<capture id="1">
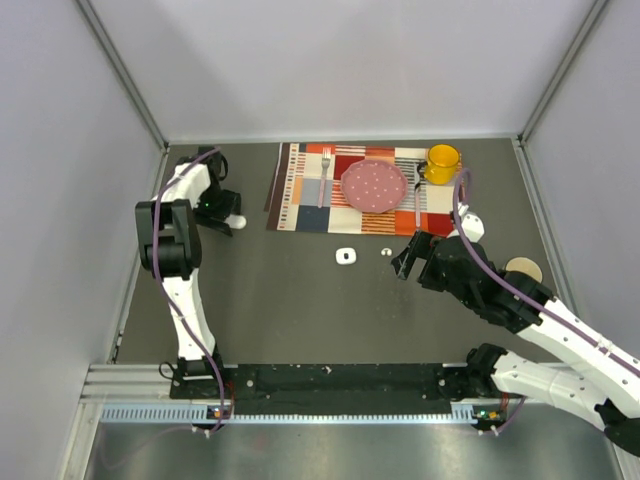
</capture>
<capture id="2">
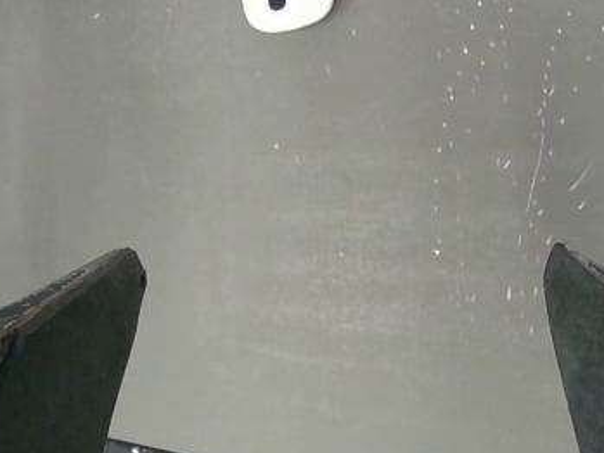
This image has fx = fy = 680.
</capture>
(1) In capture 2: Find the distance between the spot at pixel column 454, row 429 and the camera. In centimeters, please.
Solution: 34.8
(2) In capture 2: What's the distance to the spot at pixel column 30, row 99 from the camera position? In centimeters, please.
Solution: 49.6
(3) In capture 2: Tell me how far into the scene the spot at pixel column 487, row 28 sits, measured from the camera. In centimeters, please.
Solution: 31.9
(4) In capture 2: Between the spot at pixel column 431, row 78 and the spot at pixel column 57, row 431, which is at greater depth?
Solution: spot at pixel column 431, row 78
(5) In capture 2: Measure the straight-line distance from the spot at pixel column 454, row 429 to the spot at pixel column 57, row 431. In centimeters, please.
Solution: 27.1
